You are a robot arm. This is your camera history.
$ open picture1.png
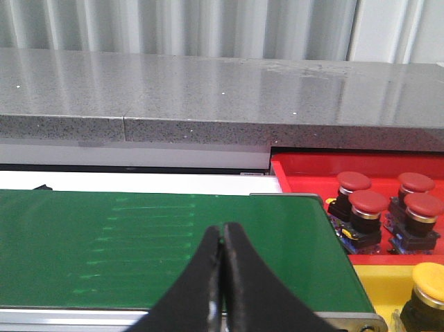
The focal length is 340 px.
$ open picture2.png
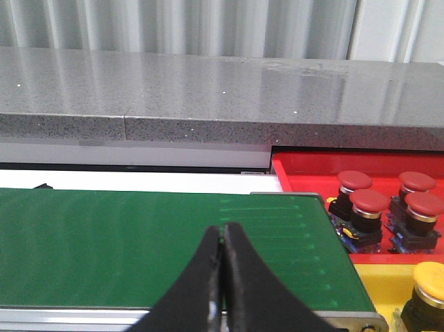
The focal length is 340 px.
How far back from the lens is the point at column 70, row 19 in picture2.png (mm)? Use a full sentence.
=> Seen from the camera, the point at column 70, row 19 in picture2.png lies at a depth of 921mm.
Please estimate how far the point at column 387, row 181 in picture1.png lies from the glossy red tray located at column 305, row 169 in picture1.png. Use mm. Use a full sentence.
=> distance from the point at column 387, row 181 in picture1.png to the glossy red tray located at column 305, row 169 in picture1.png is roughly 129mm
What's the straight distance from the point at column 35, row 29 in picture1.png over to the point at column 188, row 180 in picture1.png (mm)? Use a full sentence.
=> The actual distance between the point at column 35, row 29 in picture1.png and the point at column 188, row 180 in picture1.png is close to 718mm.
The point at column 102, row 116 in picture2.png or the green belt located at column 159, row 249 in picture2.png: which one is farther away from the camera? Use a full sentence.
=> Of the point at column 102, row 116 in picture2.png and the green belt located at column 159, row 249 in picture2.png, the camera is farther from the point at column 102, row 116 in picture2.png.
